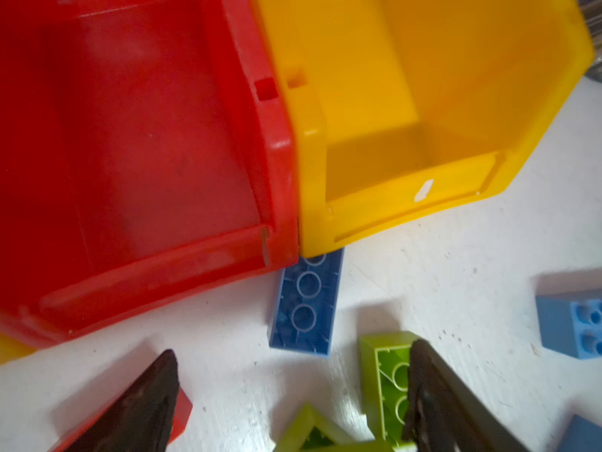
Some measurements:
If the image were spun a whole turn in its own plane, would the red studded plastic brick @ (186,409) lie to the right or left of the long blue plastic brick @ (304,309)?
left

Wedging a spacer between the long blue plastic brick @ (304,309) and the red studded plastic brick @ (186,409), should it be placed just right or left of the red studded plastic brick @ (186,409) in the image?
right

